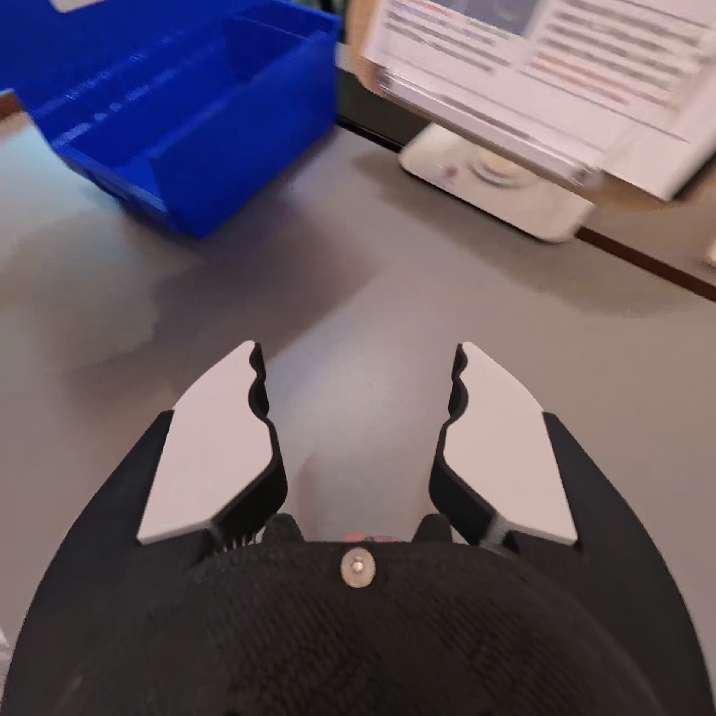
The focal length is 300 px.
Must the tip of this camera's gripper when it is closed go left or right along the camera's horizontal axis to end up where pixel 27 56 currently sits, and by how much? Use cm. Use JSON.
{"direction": "left", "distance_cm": 12.8}

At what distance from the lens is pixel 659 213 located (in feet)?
1.13

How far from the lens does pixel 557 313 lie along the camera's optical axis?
0.977ft

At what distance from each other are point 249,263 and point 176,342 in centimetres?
11.3

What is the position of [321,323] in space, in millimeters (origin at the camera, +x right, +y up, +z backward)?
(-36, 35, -301)

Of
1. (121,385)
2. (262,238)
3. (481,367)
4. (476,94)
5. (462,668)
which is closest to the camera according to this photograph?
(462,668)

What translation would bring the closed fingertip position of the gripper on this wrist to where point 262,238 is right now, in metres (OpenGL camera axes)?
(-0.111, 0.131, -0.202)

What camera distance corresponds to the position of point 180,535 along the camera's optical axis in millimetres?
58

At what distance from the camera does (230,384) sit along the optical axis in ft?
0.32

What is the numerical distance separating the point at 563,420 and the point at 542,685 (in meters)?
0.27

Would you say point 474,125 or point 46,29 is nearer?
point 46,29

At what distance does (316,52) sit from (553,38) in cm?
24.1

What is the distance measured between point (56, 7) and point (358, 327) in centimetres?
24.0

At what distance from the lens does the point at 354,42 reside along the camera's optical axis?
295 millimetres

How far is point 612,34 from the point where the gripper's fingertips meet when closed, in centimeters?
27.2

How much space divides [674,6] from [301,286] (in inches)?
12.48

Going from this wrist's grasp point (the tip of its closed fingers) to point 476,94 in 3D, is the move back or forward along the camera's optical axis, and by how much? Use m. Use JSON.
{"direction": "forward", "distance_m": 0.105}

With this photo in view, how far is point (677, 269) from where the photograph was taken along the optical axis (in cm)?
31.4

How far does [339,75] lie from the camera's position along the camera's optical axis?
18.72 inches

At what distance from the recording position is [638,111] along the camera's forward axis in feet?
0.67

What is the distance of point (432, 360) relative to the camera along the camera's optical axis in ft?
0.93

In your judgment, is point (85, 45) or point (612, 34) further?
point (612, 34)

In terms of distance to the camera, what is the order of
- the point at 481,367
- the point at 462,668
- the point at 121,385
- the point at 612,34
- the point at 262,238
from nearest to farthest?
the point at 462,668
the point at 481,367
the point at 612,34
the point at 121,385
the point at 262,238

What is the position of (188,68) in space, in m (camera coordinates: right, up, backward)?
(-0.228, 0.390, -0.404)

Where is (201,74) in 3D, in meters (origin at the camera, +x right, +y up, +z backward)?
(-0.218, 0.396, -0.419)

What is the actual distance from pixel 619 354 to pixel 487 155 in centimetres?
27.9
